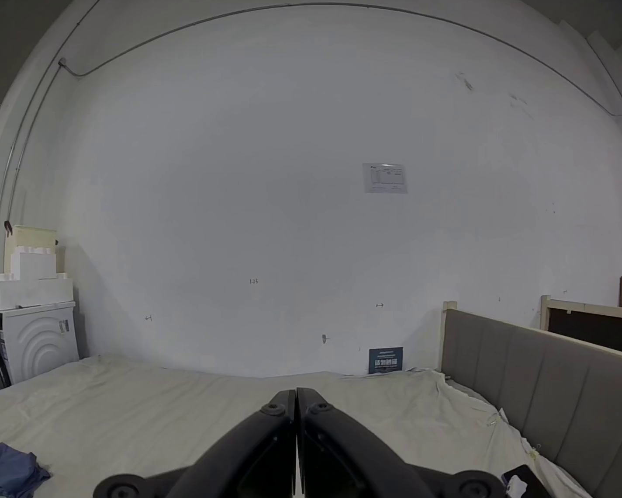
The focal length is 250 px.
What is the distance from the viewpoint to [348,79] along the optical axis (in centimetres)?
128.8

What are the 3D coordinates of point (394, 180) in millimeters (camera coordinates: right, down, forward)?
(422, -357, 1206)

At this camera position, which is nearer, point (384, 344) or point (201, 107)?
point (384, 344)

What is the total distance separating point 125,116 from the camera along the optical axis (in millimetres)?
1330

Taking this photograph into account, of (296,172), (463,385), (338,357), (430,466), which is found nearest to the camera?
(430,466)

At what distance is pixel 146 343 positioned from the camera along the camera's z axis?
3.723ft

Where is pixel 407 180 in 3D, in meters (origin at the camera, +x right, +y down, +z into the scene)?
(0.496, -0.363, 1.203)

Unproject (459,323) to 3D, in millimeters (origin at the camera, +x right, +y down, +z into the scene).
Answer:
(628, 292, 889)

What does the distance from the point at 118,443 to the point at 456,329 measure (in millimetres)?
1290

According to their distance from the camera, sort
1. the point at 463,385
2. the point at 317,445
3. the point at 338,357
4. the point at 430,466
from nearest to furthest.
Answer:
the point at 317,445 → the point at 430,466 → the point at 463,385 → the point at 338,357

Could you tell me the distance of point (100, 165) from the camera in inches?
50.80

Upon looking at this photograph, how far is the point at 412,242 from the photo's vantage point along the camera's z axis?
3.828ft

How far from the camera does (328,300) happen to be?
1.148 metres

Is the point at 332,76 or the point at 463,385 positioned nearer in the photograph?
the point at 463,385

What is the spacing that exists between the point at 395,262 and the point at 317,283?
391mm

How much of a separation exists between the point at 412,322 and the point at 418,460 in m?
0.758

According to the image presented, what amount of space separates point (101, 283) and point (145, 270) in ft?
1.323

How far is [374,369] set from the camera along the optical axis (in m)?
1.098

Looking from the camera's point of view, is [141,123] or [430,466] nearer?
[430,466]

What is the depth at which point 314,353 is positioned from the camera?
1116mm

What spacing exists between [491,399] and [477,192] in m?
1.067

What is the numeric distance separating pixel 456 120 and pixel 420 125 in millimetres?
269

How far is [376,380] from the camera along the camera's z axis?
0.956 metres
